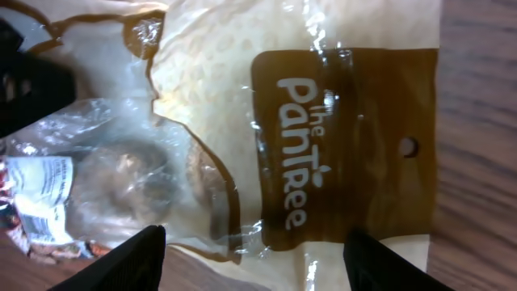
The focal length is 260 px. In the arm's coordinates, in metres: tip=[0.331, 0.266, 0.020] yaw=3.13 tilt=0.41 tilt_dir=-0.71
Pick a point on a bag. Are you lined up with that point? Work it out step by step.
Bag: at (242, 121)
Spot straight below the gripper: (268, 221)
Gap right in the picture ≈ -0.011 m
Gap up in the picture ≈ 0.041 m
Picture right, in the arm's axes = (cos(yaw), sin(yaw)) = (cos(3.13), sin(3.13)) = (-1.000, 0.012)
Picture up, in the arm's axes = (-sin(yaw), cos(yaw)) = (-0.012, -1.000)
Move = gap right · picture right + gap up · picture up = -0.011 · (-1.000, 0.012) + 0.041 · (-0.012, -1.000) = (0.011, -0.041) m
New position = tip + move = (0.331, 0.266) + (0.011, -0.041) = (0.342, 0.225) m
Length of the move = √(0.011² + (-0.041)²) = 0.042 m
Lined up (within 0.02 m)? 0.042 ≥ 0.02, so no
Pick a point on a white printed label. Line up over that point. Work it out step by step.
White printed label: at (42, 198)
Spot straight below the gripper: (268, 221)
Gap right in the picture ≈ -0.111 m
Gap up in the picture ≈ 0.001 m
Picture right, in the arm's axes = (cos(yaw), sin(yaw)) = (cos(3.13), sin(3.13)) = (-1.000, 0.012)
Picture up, in the arm's axes = (-sin(yaw), cos(yaw)) = (-0.012, -1.000)
Move = gap right · picture right + gap up · picture up = -0.111 · (-1.000, 0.012) + 0.001 · (-0.012, -1.000) = (0.111, -0.002) m
New position = tip + move = (0.331, 0.266) + (0.111, -0.002) = (0.442, 0.264) m
Length of the move = √(0.111² + (-0.002)²) = 0.111 m
Lined up to begin with (within 0.02 m)? 0.111 ≥ 0.02, so no
